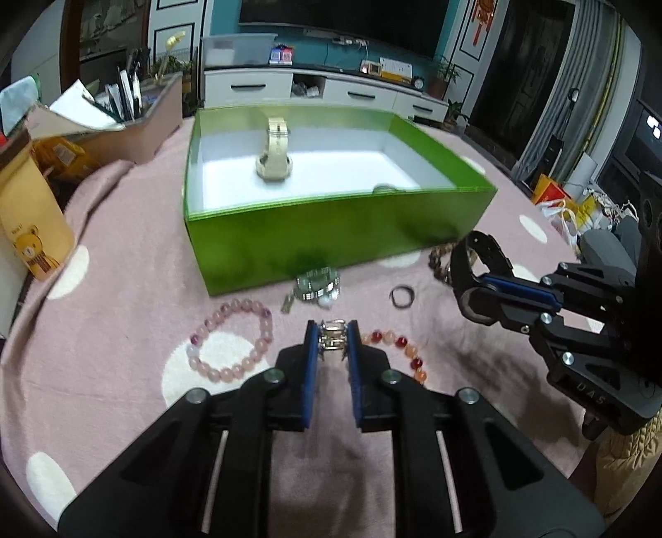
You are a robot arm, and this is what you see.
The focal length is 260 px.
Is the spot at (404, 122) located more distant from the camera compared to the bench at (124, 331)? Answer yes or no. Yes
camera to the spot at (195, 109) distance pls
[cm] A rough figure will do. 140 cm
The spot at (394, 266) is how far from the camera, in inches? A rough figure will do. 9 in
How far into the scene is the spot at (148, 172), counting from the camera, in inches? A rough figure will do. 10 in
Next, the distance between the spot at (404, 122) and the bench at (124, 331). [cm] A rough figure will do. 40 cm
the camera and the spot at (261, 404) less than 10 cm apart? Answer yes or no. Yes
